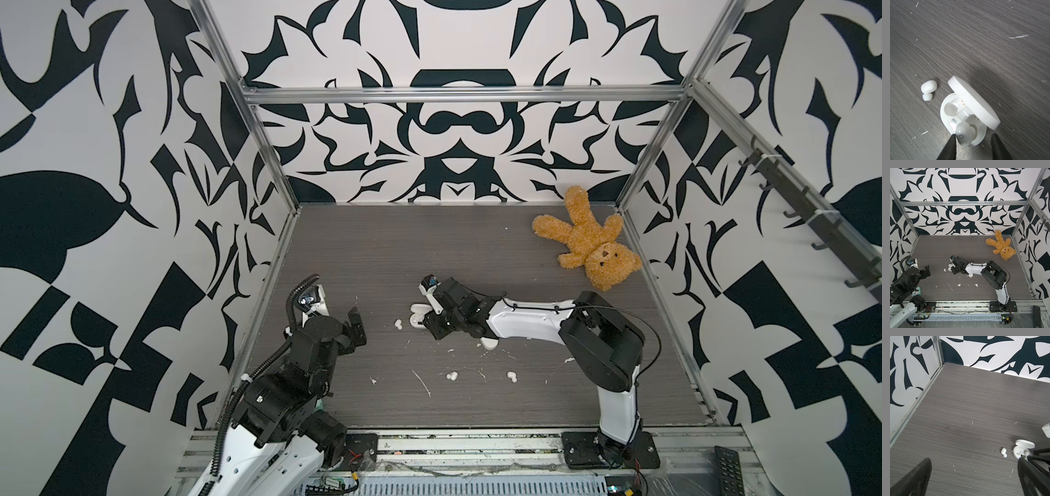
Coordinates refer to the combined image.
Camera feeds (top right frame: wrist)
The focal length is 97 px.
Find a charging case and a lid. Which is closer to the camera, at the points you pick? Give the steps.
Charging case: at (945, 115), depth ~ 11.2 cm
Lid: at (972, 100), depth ~ 7.3 cm
Comparison: 7.3 < 11.2
Closer: lid
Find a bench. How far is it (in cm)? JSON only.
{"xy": [1037, 55], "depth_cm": 12.0}
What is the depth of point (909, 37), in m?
0.169
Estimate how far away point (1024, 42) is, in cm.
12.6
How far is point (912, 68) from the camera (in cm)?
15.6
